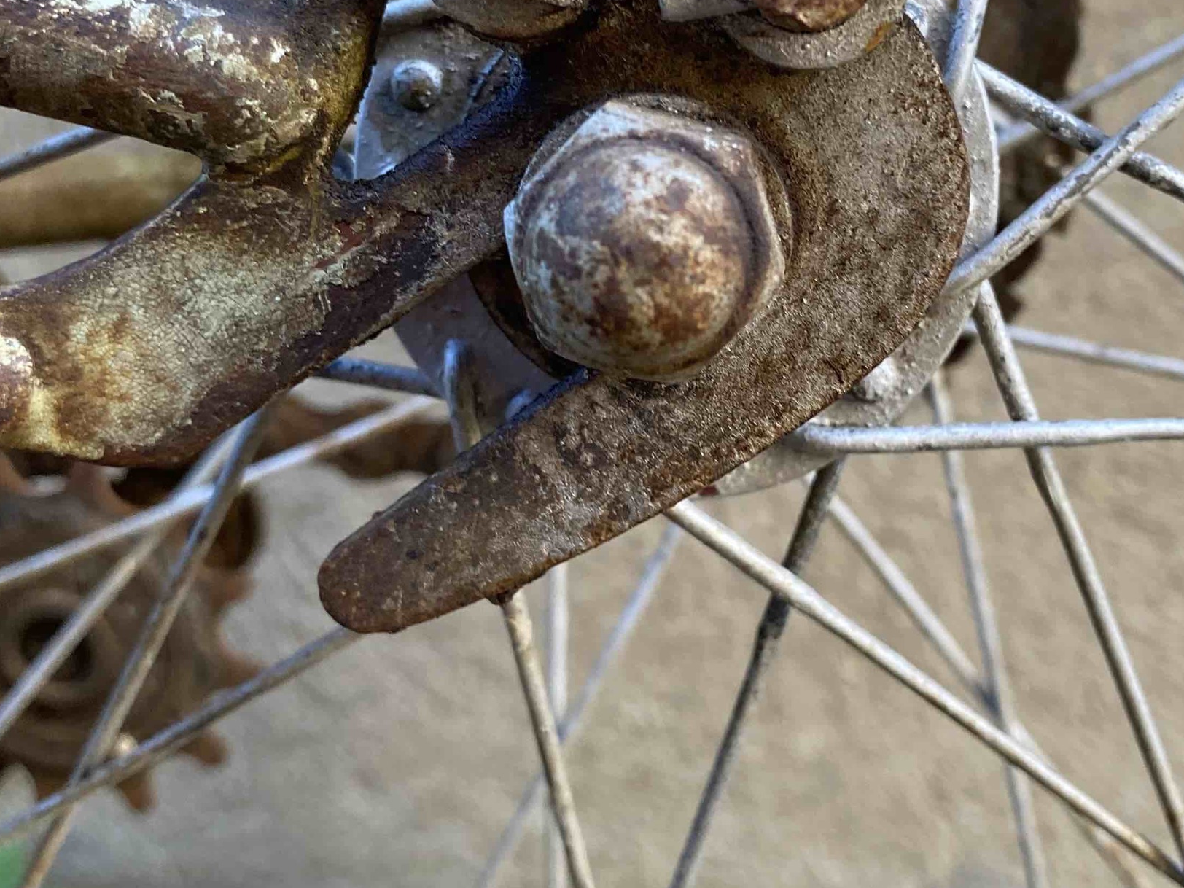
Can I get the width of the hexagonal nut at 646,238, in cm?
1.7 centimetres
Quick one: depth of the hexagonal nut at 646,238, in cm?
15.2 centimetres
